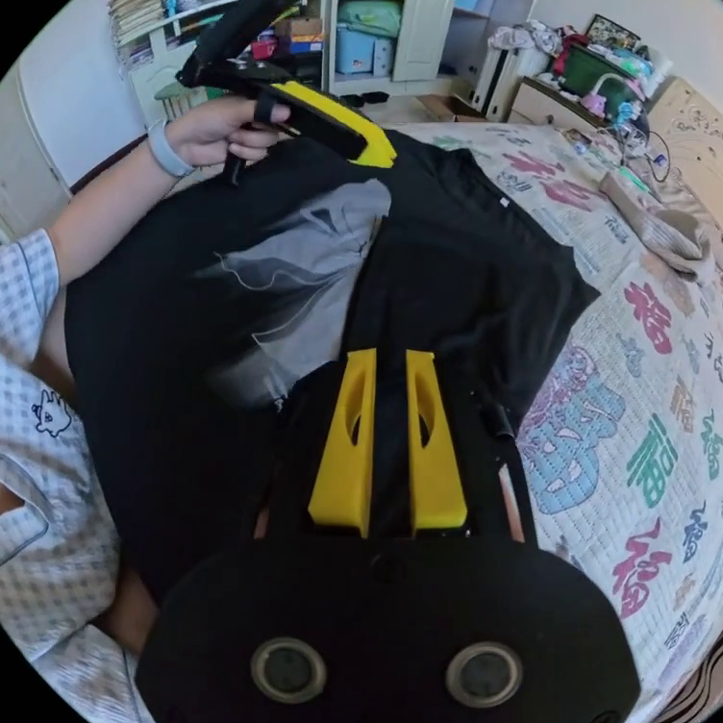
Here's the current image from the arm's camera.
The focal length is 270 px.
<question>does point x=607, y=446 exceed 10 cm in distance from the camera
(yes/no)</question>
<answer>yes</answer>
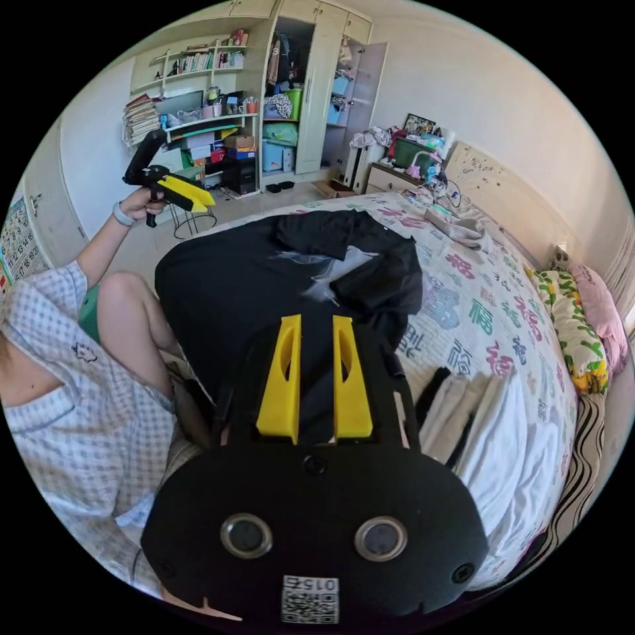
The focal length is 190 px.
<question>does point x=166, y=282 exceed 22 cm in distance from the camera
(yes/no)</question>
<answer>yes</answer>
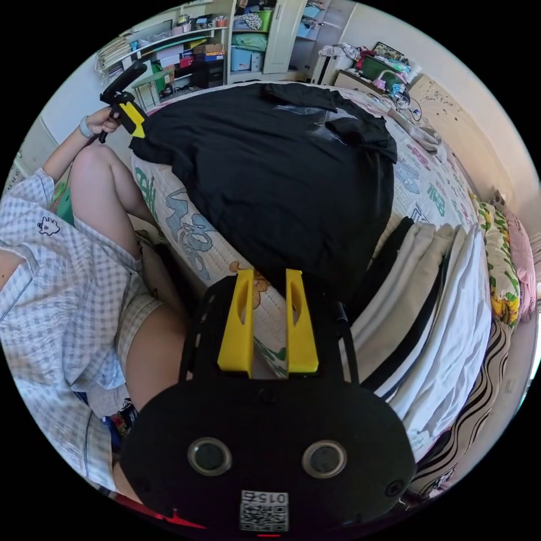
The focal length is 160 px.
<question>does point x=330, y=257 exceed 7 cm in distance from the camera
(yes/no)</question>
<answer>yes</answer>
